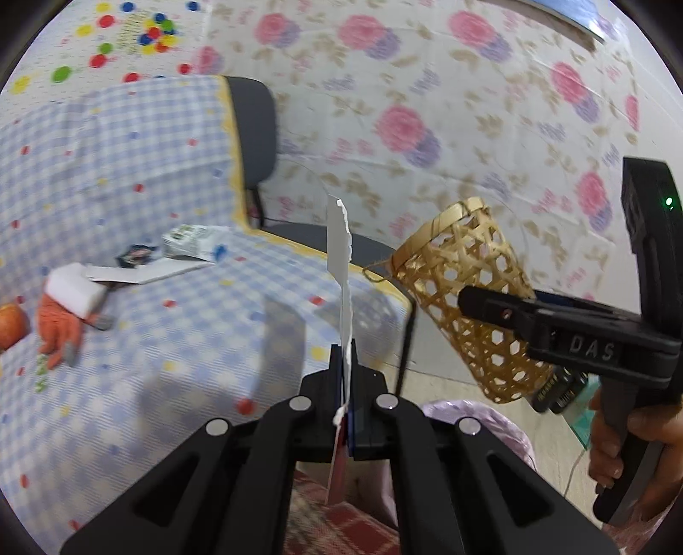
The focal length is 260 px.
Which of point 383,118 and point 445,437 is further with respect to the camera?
point 383,118

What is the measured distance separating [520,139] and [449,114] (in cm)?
16.8

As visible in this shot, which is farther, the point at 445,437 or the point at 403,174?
the point at 403,174

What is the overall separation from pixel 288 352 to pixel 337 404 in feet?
0.52

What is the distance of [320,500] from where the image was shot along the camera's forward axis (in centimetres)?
21.2

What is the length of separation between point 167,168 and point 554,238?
32.88 inches

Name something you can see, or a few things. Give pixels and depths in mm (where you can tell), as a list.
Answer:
- blue checked cloth (171, 342): 208 mm
- pink plastic bag (499, 425): 357 mm
- orange knitted toy (58, 329)
- flat white card (145, 273): 318 mm
- torn carton (188, 241): 367 mm
- white sponge (73, 288)

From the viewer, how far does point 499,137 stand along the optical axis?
42.4 cm

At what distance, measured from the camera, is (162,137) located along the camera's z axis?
32.4cm

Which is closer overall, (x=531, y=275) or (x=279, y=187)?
(x=531, y=275)

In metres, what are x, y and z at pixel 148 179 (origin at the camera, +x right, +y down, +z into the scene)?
(-0.326, -0.184, 0.329)

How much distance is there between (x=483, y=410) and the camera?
0.38 metres

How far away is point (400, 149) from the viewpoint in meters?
0.52

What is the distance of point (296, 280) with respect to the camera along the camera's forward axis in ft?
1.10

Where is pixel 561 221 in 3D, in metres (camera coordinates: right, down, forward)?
(0.530, -0.160, 0.449)

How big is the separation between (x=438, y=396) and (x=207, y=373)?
729mm

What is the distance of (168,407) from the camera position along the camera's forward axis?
15.6 cm

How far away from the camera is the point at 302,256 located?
1.298 feet
